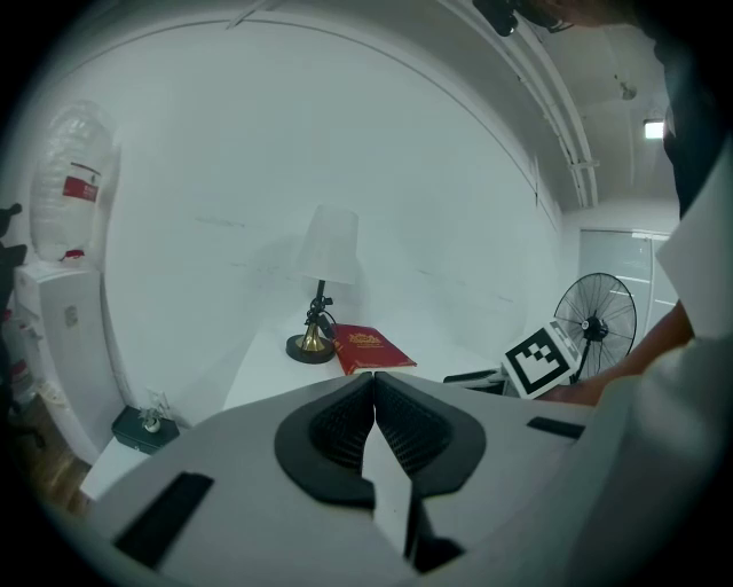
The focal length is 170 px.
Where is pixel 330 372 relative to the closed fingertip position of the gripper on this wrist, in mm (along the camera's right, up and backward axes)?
(-97, -143, -281)

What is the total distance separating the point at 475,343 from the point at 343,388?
1.128 metres

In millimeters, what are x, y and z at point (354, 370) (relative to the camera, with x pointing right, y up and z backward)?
(-28, -180, -367)

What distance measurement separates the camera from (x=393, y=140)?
570 millimetres

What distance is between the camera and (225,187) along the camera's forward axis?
392 mm

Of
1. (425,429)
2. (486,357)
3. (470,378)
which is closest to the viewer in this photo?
(425,429)

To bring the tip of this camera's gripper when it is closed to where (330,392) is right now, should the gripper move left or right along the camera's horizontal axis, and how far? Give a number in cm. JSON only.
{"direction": "left", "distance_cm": 2.7}

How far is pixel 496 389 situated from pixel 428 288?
0.602 meters

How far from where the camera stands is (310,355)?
410 mm

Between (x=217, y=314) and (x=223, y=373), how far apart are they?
0.682 feet

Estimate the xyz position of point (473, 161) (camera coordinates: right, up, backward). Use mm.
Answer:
(601, 735, -749)

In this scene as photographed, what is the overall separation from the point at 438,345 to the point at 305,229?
765 millimetres

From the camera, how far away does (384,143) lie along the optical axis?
559 mm

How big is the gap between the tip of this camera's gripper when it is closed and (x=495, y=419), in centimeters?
7.4

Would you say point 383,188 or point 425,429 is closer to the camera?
point 425,429

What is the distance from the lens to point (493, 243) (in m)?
0.882

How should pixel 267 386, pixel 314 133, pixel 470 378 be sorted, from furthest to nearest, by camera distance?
pixel 314 133, pixel 267 386, pixel 470 378

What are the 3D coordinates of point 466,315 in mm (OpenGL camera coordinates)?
(542, -135, -861)

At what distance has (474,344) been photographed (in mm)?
939

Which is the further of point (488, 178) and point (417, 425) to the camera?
point (488, 178)

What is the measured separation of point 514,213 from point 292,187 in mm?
1411

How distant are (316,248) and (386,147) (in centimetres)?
54.5

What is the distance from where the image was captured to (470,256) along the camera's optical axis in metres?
0.809

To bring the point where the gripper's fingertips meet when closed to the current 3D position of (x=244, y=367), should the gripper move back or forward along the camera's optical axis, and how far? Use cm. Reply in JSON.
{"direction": "forward", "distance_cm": 19.6}

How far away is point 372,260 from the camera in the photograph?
0.615 m

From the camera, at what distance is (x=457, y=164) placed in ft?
2.322

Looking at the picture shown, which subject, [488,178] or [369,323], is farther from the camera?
[488,178]
